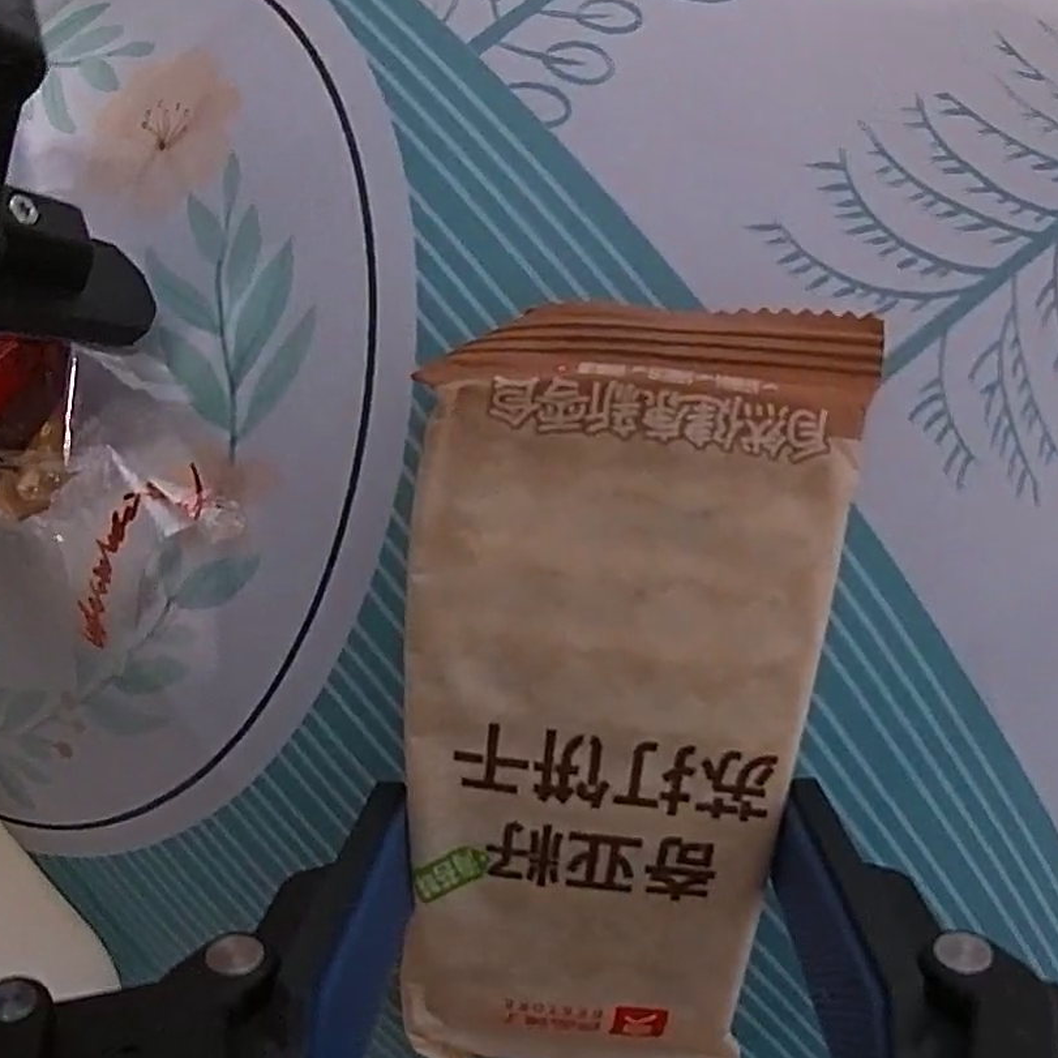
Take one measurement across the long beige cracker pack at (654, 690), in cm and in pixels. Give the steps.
Real size ≈ 5.6 cm
Opposite edges: (406, 675), (810, 700)
Size in pixels = √((810 − 406)² + (700 − 675)²) = 405 px
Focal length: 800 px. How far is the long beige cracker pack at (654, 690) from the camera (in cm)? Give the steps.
Depth = focal length × real size / size in pixels = 800 × 5.6 / 405 = 11.1 cm
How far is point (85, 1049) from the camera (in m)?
0.061
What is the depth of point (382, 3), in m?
0.103
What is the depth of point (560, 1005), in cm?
11.8
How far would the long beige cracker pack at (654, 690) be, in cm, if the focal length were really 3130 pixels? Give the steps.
Depth = focal length × real size / size in pixels = 3130 × 5.6 / 405 = 43.3 cm
